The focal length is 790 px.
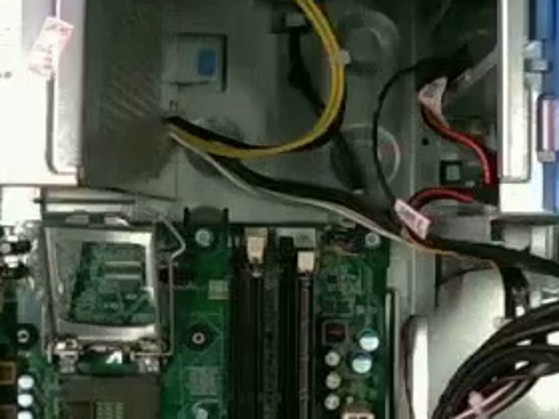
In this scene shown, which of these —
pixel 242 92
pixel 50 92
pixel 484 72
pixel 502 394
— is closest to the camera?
pixel 50 92

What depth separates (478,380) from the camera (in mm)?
280

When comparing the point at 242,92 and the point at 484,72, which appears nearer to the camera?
the point at 484,72

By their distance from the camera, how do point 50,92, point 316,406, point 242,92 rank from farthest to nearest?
point 242,92 → point 316,406 → point 50,92

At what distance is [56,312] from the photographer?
1.122 ft

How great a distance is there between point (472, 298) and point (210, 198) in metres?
0.124

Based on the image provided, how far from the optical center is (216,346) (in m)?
0.341

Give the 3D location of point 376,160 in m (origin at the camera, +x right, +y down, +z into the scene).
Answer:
(0.043, -0.022, 0.348)

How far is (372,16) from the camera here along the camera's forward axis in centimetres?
35.2

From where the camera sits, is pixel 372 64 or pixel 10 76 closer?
pixel 10 76

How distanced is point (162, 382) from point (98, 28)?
17.6 cm

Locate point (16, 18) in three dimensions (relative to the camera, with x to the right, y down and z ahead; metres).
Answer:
(-0.066, -0.048, 0.202)

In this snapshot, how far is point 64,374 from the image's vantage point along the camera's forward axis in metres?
0.341

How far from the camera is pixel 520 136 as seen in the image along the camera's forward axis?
0.627ft

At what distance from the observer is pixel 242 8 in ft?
1.160

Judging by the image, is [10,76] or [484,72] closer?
[10,76]

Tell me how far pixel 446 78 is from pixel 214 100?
116 millimetres

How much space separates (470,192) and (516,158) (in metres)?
0.087

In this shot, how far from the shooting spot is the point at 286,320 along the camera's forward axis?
33.3 centimetres

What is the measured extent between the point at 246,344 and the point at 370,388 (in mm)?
56

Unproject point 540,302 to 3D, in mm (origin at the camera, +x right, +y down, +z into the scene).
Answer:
(99, 35, 295)

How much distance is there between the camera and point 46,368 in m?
0.342

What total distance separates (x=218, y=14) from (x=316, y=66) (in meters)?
0.050
